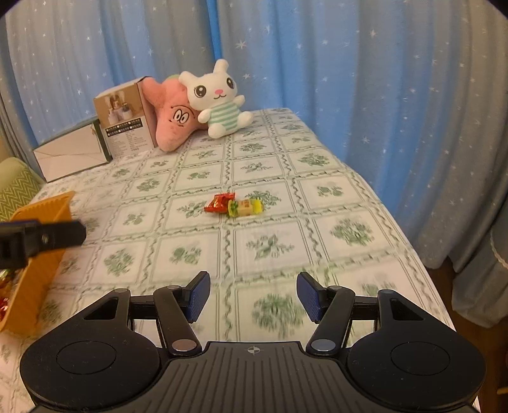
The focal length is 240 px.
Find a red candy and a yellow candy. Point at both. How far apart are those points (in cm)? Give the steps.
Red candy: pixel (220, 202), depth ~ 31.9 cm
Yellow candy: pixel (246, 207), depth ~ 31.8 cm
Offset across the image ~ 3.6 cm
Depth offset = 31.9 - 31.8 = 0.1 cm
Distance = sqrt(offset across the image**2 + depth offset**2) = sqrt(3.6**2 + 0.1**2) = 3.6 cm
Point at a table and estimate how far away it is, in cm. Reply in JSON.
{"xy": [333, 229], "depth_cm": 28.1}
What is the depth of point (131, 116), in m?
0.494
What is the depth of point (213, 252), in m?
0.278
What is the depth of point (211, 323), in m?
0.210
